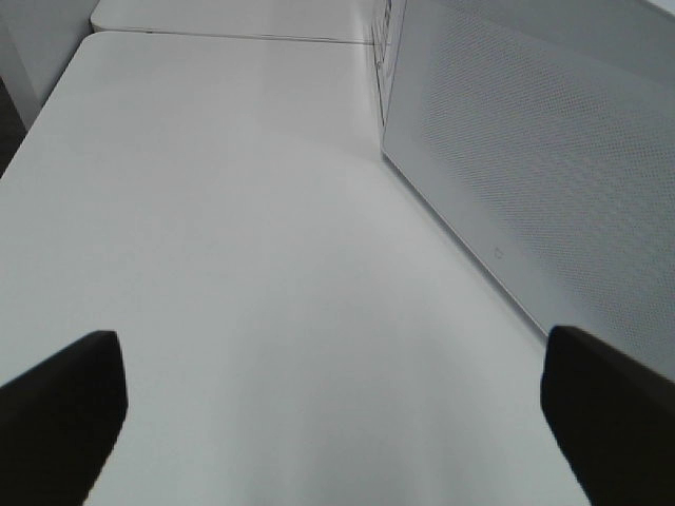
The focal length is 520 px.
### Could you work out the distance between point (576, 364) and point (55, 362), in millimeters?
102 millimeters.

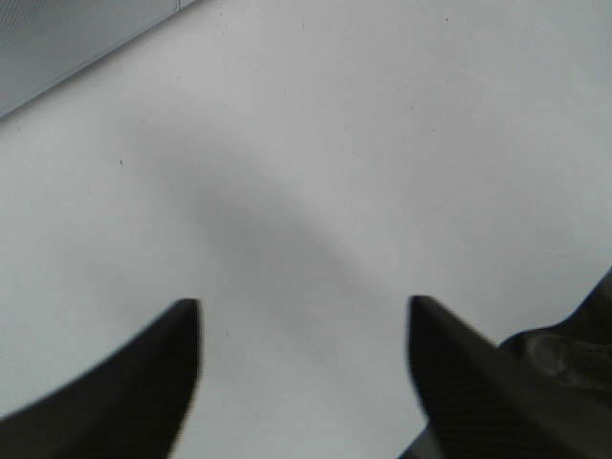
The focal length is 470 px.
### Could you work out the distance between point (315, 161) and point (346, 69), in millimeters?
82 millimeters.

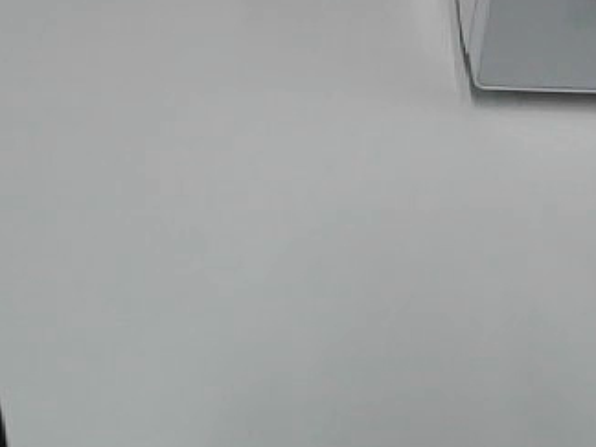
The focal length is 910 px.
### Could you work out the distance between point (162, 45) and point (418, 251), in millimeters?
226 millimeters.

